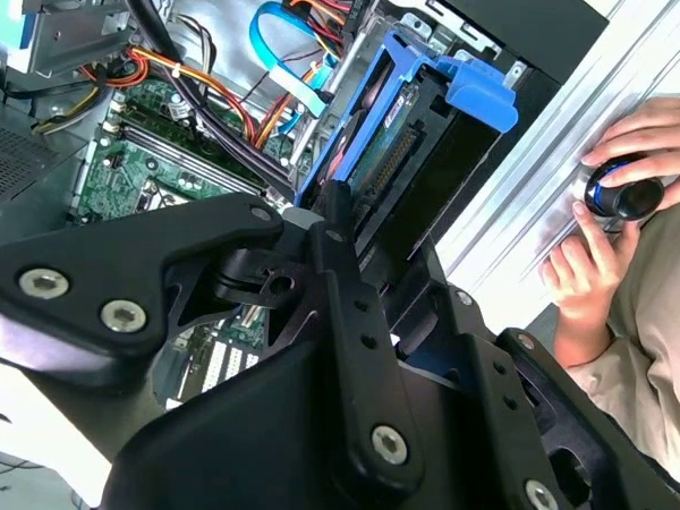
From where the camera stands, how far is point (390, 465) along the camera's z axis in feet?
0.205

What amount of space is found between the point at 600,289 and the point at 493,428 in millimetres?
459

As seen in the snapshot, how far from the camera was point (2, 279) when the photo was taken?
62 millimetres

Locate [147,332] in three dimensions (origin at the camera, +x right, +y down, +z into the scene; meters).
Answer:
(-0.029, 0.012, 0.067)

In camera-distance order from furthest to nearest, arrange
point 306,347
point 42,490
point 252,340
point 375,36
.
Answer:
point 42,490 > point 252,340 > point 375,36 > point 306,347

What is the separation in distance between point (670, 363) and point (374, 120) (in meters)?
0.557

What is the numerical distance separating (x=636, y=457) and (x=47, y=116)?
0.474 m

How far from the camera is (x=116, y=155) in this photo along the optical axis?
40.3 centimetres

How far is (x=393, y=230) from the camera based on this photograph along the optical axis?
0.456 feet

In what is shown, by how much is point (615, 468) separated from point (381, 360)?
5.2 centimetres

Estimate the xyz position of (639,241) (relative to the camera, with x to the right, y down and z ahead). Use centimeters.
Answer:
(39.7, -1.7, 59.0)

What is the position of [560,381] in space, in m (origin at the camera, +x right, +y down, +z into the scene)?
(0.053, 0.031, 0.108)

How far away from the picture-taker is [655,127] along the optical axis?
395mm

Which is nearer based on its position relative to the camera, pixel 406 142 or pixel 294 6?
pixel 406 142

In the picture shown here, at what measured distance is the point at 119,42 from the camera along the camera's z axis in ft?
1.080

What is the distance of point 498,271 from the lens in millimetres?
515

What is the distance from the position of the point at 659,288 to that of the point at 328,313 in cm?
60.2

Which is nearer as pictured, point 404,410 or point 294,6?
point 404,410

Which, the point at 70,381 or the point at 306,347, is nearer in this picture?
the point at 70,381

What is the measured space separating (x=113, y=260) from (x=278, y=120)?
29.6cm

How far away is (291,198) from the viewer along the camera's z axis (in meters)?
0.357

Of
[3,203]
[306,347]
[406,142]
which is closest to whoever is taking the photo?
[306,347]

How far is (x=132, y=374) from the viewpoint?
2.59 inches
